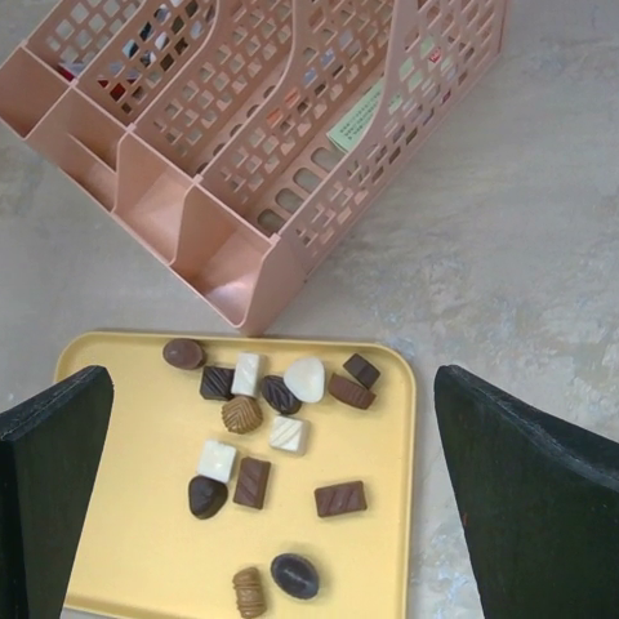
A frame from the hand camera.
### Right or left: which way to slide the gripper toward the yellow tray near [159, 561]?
left

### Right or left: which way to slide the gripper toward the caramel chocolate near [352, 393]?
right

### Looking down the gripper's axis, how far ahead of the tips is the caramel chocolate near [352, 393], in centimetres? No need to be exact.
13

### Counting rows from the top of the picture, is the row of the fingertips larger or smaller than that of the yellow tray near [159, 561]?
smaller

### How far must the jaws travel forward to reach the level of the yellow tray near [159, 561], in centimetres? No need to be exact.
4

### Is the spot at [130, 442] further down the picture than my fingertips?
yes

